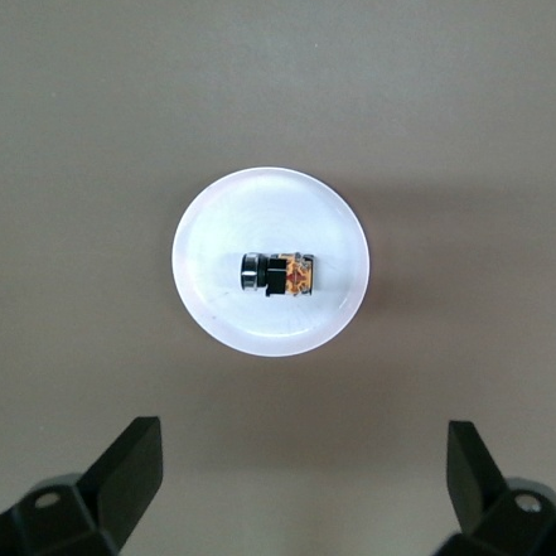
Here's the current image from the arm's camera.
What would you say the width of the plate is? roughly 7.3 inches
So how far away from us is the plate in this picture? roughly 18.2 inches
